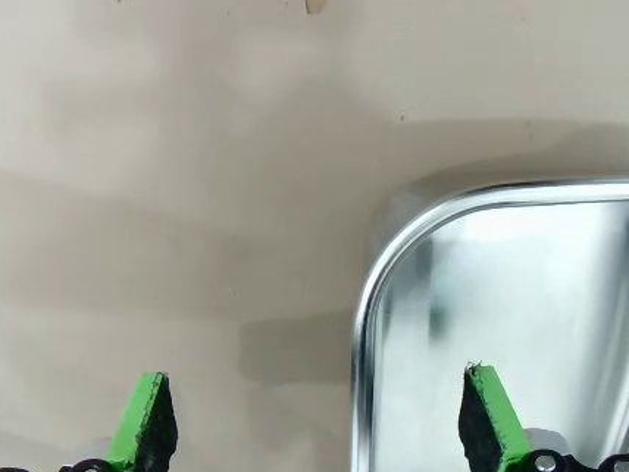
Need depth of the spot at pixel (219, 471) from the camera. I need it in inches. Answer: 7.3
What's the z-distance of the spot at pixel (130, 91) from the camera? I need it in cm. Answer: 14.2
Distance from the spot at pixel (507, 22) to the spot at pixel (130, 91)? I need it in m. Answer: 0.110
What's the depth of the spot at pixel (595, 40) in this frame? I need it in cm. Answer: 13.8
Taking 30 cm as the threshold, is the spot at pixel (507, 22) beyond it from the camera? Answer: No
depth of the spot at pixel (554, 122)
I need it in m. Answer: 0.146
